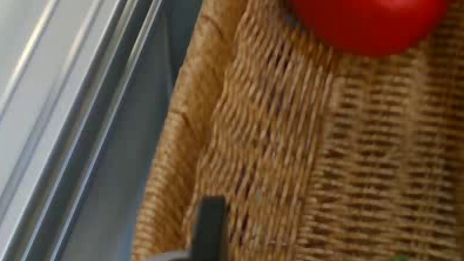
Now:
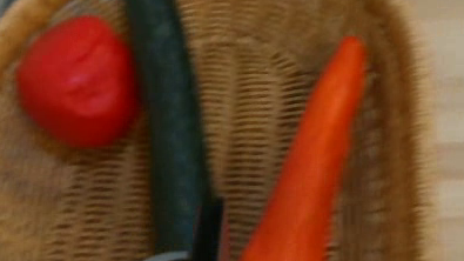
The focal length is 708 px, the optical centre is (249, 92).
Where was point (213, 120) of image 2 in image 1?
out of view
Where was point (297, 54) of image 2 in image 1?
out of view
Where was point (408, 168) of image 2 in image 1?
out of view
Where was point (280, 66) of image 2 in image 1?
out of view
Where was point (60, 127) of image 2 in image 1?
[346, 23]
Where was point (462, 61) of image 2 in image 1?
out of view
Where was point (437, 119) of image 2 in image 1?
out of view
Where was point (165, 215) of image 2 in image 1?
out of view
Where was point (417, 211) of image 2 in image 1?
out of view
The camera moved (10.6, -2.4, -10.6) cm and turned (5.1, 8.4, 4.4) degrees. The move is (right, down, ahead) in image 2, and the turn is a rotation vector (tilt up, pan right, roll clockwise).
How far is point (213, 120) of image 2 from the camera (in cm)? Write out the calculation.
Match in image 1: out of view, so can't triangulate
Estimated depth ≈ 46.0 cm
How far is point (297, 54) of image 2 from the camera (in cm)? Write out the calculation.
Match in image 1: out of view, so can't triangulate
Estimated depth ≈ 47.9 cm
